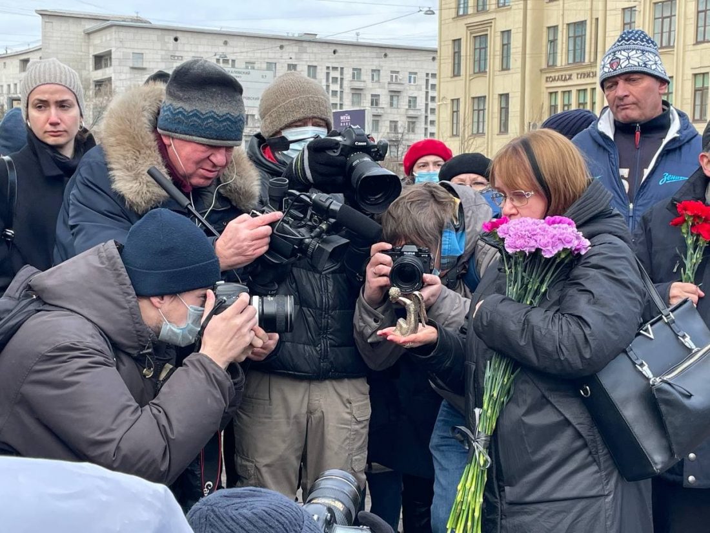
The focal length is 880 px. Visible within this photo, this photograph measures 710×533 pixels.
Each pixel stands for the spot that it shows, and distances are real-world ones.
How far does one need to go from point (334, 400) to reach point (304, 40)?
64572 millimetres

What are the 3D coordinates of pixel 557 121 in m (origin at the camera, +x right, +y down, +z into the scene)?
(1.15, -0.82, 4.98)

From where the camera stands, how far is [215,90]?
3332mm

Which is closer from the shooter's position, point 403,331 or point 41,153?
point 403,331

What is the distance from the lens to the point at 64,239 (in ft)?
10.9

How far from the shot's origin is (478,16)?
131 ft

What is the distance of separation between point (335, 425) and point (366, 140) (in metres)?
1.12

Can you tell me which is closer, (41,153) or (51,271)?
(51,271)

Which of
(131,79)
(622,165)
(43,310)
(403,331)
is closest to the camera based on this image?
(43,310)

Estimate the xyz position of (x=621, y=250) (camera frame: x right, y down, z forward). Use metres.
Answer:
(0.86, -0.05, 2.81)

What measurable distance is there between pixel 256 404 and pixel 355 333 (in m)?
0.48

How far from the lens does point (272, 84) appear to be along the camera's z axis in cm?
385

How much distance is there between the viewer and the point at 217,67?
3.36m

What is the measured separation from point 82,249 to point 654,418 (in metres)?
2.00

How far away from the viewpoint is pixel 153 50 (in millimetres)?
62062

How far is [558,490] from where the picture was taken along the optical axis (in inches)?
107

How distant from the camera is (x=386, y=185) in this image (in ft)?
10.9

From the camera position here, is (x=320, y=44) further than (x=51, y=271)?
Yes

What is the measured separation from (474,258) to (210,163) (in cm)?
116

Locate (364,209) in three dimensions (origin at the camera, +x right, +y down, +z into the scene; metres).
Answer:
(0.04, -0.22, 3.35)

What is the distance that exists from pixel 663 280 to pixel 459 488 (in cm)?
124

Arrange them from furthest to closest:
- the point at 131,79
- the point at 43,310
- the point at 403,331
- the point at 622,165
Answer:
the point at 131,79, the point at 622,165, the point at 403,331, the point at 43,310

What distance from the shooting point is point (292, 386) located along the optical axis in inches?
134
